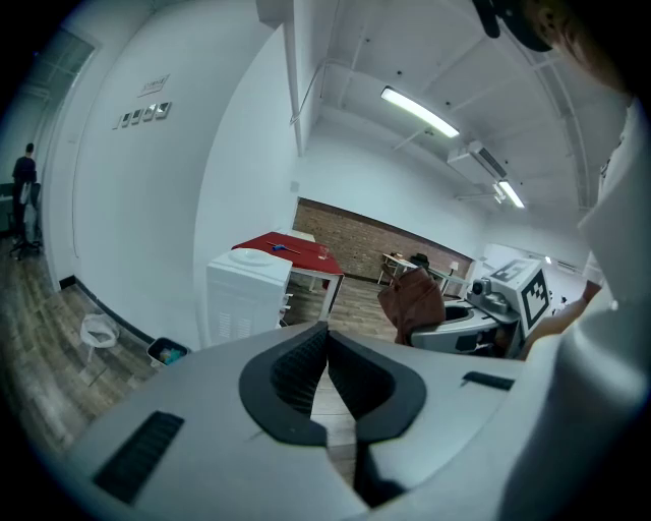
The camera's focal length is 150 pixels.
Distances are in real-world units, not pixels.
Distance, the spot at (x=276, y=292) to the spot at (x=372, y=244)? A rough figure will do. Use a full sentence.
Measured in 3D, the distance from the spot at (x=276, y=292) to the spot at (x=372, y=244) is 3.0 m.
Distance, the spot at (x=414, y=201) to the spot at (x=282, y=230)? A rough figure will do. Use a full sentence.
Measured in 3D, the distance from the spot at (x=414, y=201) to the spot at (x=282, y=230) is 2.8 m.
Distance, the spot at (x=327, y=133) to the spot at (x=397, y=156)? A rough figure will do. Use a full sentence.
Measured in 3D, the distance from the spot at (x=327, y=133) to the spot at (x=397, y=156) is 1.5 m.
